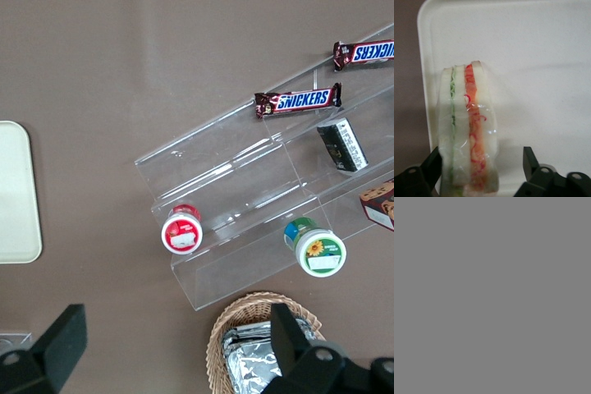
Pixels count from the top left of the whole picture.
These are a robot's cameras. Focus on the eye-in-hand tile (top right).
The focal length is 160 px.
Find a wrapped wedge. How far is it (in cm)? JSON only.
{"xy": [467, 131], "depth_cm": 12.9}
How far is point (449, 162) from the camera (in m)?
0.123
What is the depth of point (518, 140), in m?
0.213
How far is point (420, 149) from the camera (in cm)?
21.4
